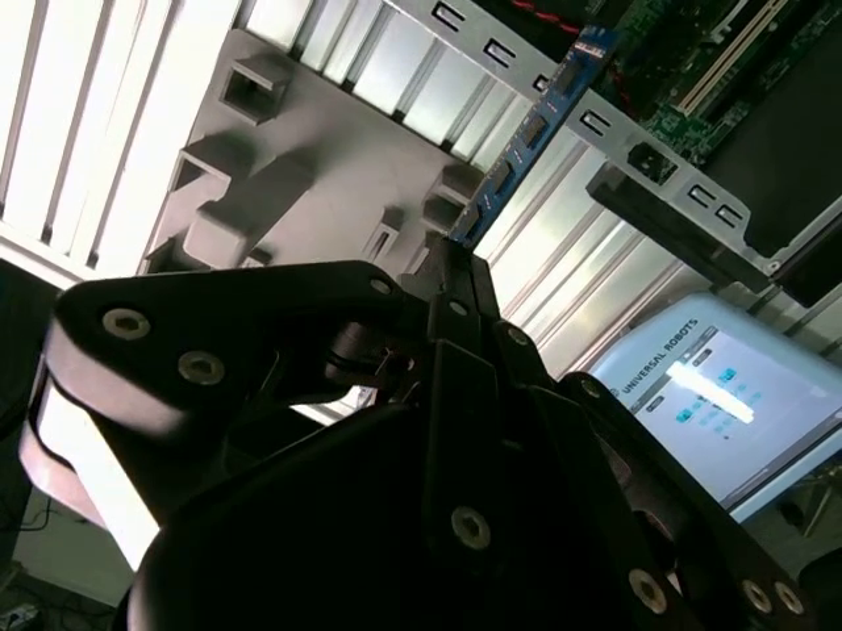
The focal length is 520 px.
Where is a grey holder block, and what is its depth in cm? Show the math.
Pixel: (258, 79)
Endpoints: (228, 77), (282, 95)
Span in the image = √((282 − 228)² + (95 − 77)²) = 57 px
Real span ≈ 3.7 cm
Distance = focal length × real span ÷ span in the image = 520 × 3.7 ÷ 57 = 33.8 cm
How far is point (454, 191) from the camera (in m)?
0.342
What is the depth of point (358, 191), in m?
0.386
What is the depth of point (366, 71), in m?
0.350
